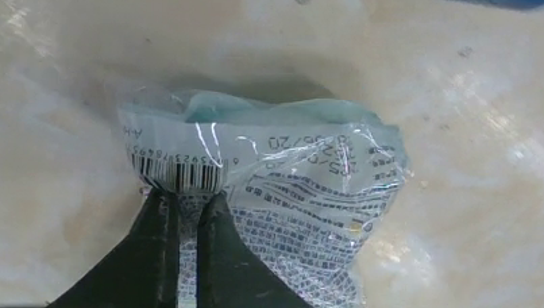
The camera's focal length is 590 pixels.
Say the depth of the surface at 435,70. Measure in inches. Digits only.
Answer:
6.0
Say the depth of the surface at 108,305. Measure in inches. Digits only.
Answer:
3.0
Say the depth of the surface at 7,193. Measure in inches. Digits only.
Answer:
5.9
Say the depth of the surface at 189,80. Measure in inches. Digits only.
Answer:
5.5
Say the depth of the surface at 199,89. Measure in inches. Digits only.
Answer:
5.6
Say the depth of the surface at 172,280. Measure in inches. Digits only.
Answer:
3.5
